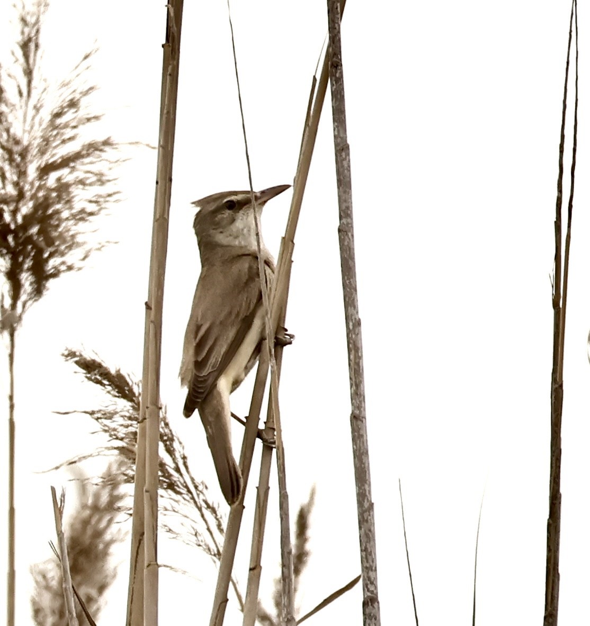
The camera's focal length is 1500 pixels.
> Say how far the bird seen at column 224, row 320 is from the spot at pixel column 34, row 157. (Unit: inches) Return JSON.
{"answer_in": 5.6}
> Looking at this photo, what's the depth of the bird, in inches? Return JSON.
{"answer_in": 31.2}
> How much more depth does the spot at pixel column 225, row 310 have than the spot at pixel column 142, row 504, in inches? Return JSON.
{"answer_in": 9.5}
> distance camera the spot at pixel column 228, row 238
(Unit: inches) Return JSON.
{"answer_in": 37.2}
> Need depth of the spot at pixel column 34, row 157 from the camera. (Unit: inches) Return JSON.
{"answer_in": 28.0}
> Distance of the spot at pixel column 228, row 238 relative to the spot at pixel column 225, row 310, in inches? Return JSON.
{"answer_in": 6.0}
